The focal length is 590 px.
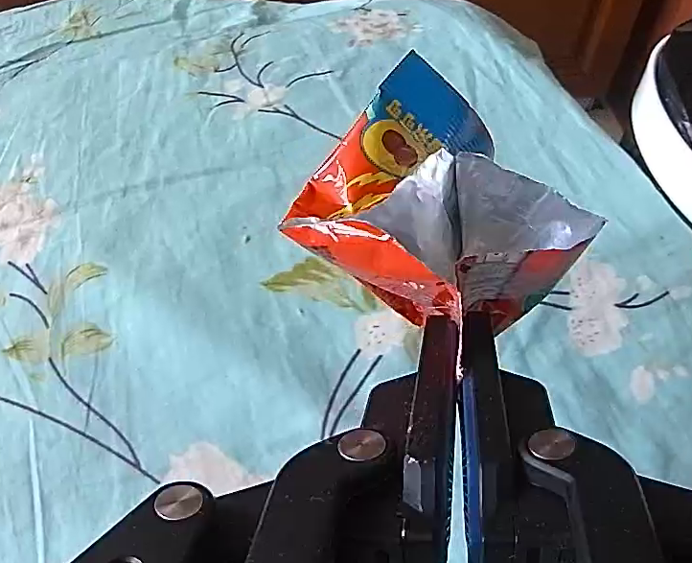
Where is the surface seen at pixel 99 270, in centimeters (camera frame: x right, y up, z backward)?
(-10.4, 0.1, -23.3)

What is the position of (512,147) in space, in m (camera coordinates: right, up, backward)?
(0.082, 0.066, -0.279)

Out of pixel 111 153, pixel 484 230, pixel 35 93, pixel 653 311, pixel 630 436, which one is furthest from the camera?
pixel 35 93

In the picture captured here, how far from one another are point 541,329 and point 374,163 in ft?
0.417

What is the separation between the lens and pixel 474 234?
0.357 ft

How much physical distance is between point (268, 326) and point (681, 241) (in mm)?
186

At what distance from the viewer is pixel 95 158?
10.62 inches

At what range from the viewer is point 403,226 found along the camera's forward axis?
11.2 centimetres

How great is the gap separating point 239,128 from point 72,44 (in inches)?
9.87

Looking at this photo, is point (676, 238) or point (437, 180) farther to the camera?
point (676, 238)

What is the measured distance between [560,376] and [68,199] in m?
0.226

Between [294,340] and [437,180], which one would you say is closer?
[437,180]

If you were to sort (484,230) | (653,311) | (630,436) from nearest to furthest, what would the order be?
(484,230) → (630,436) → (653,311)

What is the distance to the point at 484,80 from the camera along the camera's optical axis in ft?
1.009

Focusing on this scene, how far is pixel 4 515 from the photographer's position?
0.175 metres

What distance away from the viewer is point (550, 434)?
0.080m

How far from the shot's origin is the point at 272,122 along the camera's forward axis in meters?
0.284

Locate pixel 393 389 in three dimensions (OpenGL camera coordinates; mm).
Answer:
(8, -19, -101)

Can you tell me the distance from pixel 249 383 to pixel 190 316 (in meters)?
0.036

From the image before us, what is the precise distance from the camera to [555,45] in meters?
0.876

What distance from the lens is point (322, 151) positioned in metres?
0.276

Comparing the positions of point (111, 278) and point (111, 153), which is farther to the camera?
point (111, 153)

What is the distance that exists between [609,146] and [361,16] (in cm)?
17.2
